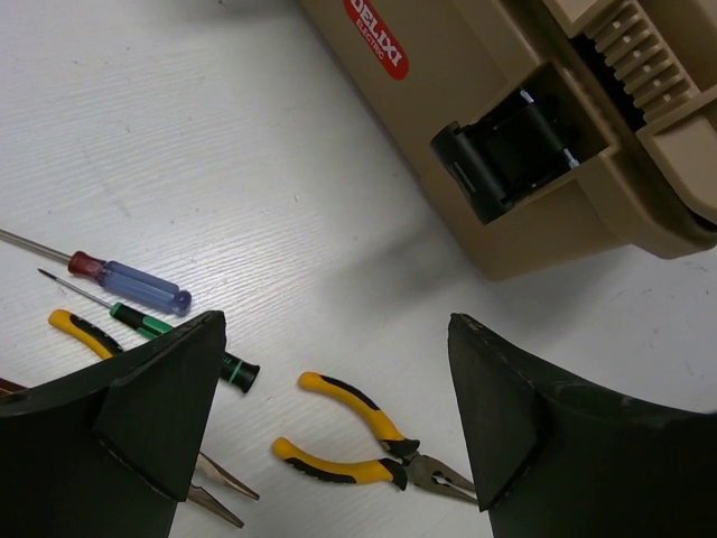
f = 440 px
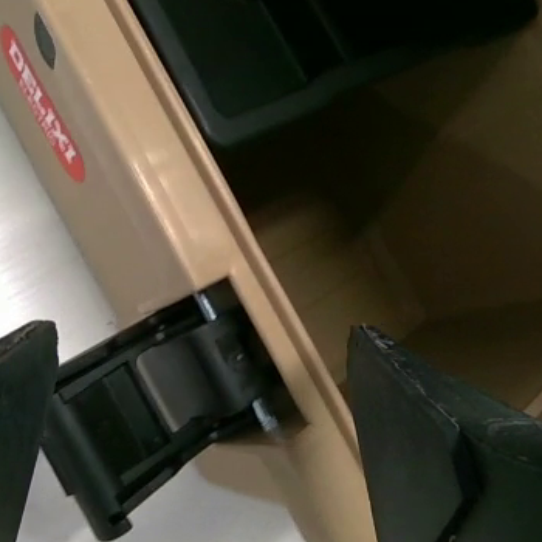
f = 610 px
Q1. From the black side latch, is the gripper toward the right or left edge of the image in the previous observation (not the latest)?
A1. left

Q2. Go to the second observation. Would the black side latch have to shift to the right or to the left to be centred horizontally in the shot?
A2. right

